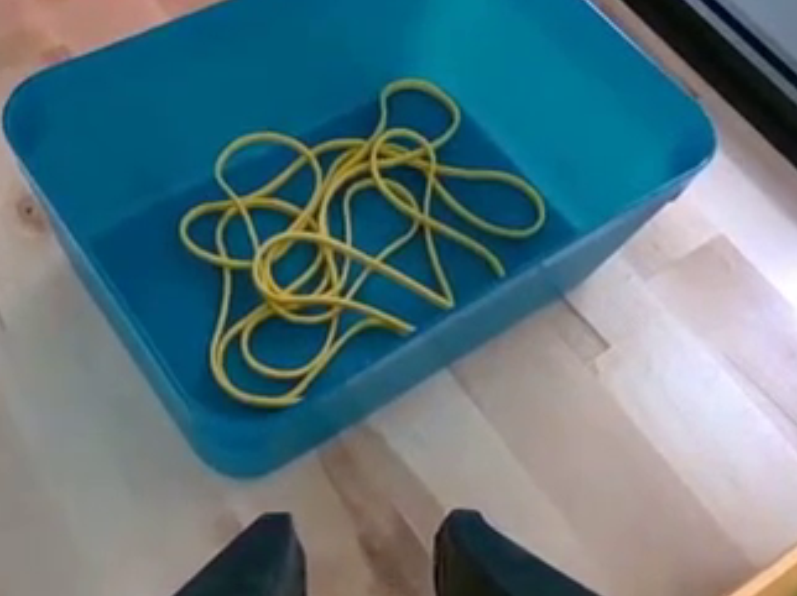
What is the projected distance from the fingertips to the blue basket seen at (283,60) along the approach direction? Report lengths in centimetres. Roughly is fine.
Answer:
21
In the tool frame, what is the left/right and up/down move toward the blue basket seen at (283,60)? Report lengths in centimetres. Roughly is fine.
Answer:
left 2, then up 7
